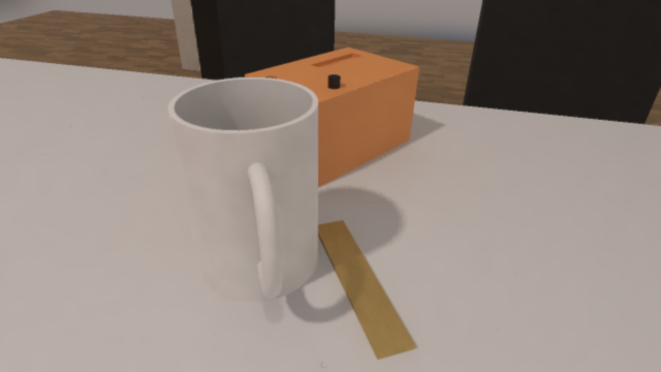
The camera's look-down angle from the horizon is 32 deg.
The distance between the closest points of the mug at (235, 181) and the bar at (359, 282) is 0.5 cm.
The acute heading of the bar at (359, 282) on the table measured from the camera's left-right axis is 72 deg.
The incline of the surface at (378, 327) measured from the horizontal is 0 deg.
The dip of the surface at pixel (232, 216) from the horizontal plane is 90 deg.
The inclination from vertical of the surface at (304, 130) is 0 deg.
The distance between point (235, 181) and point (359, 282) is 10.7 cm.
